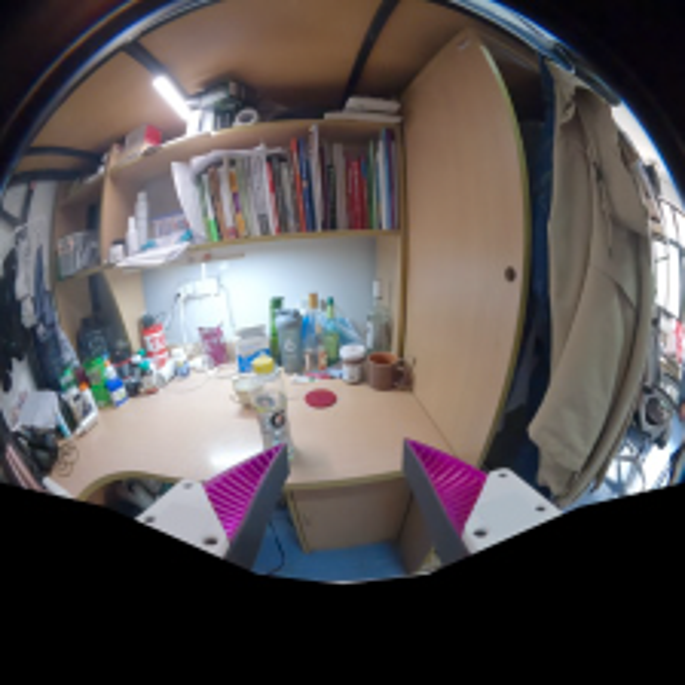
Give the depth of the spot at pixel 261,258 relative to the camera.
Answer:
around 1072 mm
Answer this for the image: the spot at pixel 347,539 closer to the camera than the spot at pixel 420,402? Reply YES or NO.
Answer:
NO
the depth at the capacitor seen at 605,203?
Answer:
I don't see a capacitor.
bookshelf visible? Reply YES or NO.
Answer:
YES
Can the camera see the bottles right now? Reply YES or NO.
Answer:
YES
